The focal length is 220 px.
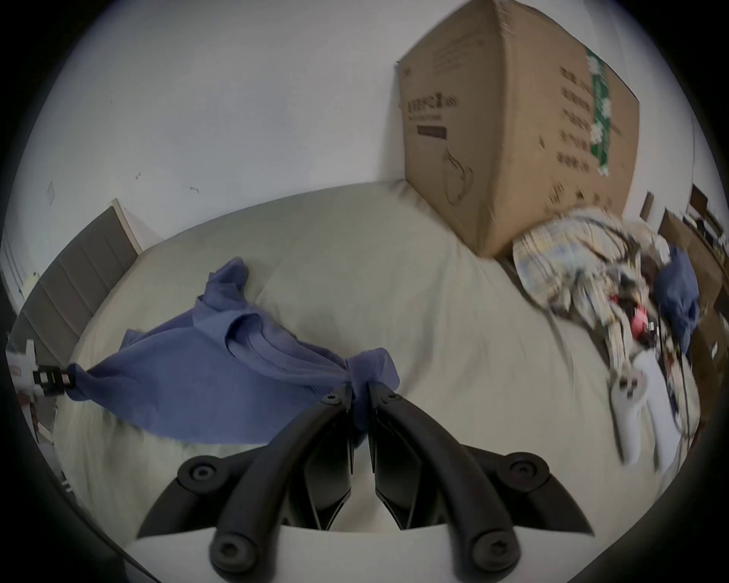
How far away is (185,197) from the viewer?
71.3 centimetres

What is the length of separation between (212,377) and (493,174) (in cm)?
50.4

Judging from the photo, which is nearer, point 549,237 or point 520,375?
point 520,375

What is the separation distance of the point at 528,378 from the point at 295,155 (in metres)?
0.94

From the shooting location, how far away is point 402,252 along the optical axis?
0.39m

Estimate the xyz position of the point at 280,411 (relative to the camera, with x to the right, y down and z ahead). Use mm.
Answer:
(-89, 125, 194)

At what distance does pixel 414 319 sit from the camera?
273mm

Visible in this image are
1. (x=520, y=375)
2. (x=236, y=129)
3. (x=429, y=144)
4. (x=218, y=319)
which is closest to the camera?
(x=520, y=375)

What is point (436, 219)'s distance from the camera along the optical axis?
1.594 ft

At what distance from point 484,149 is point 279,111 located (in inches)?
29.10

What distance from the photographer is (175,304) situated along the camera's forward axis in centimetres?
35.7

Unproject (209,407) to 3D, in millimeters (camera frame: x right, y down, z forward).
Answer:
(-189, 140, 193)

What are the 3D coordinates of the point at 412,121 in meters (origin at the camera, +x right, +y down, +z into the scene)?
(0.154, -0.547, 0.538)

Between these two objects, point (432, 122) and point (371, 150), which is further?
point (371, 150)

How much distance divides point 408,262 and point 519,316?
20.1cm

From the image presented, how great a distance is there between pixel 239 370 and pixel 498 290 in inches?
15.07

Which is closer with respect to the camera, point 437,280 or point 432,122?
point 437,280

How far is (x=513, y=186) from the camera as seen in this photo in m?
0.26

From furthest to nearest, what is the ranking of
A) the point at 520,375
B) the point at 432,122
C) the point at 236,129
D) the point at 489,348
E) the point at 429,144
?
the point at 236,129 > the point at 429,144 > the point at 432,122 > the point at 489,348 > the point at 520,375

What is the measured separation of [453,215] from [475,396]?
38.7 cm

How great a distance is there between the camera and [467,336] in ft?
0.80

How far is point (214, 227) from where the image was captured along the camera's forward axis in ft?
2.24

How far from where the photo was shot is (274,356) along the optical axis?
0.23 m
